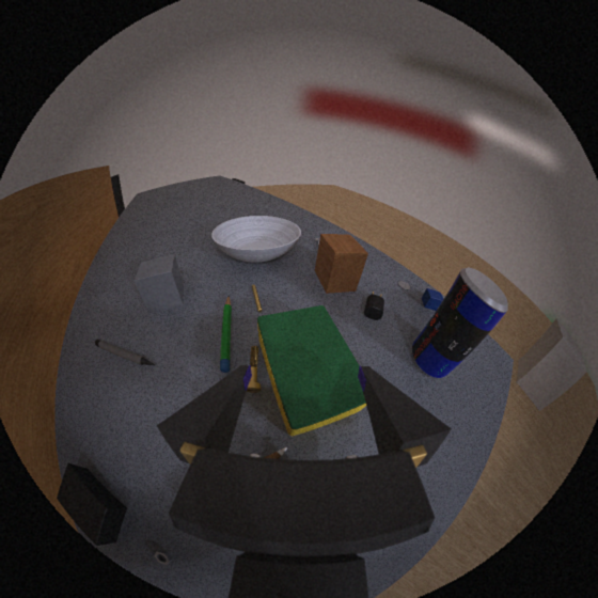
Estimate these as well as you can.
> In the gripper frame, how far must I translate up or down so I'm aligned with the bowl at (256, 237), in cm?
up 10.8
> fingertips to the block at (340, 263), forward component along the tool axis only, in cm? Leave out the unit.
14.3
> What move do the gripper fingers need, in their own frame, to reach the can at (459, 323), in cm?
right 14.6, up 2.8, forward 1.9
> Which way is the bolt at (253, 361) from the fingertips, left or right, and how far, in cm?
left 5.0
> Estimate the distance from the camera to the driver bit at (256, 298). Measure in cm. Leave out the unit.
26.0
> In the robot's wrist image, does the tool tip move up or down to aim at the driver bit at (256, 298)?
up
